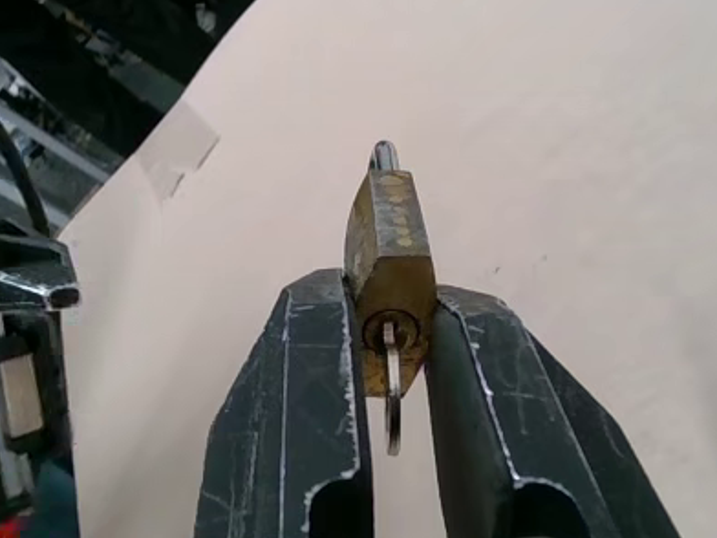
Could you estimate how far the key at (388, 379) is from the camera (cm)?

9.7 cm.

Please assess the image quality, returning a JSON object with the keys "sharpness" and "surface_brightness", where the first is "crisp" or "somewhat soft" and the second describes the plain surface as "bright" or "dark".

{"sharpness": "somewhat soft", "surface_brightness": "bright"}

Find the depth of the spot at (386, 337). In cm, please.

9.5 cm.

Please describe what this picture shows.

A brass padlock with a key inserted in it is held between two dark, scratched gripper fingers above a pale, plain surface.

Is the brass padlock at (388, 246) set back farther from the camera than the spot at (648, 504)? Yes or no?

Yes.

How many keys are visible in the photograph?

One key.

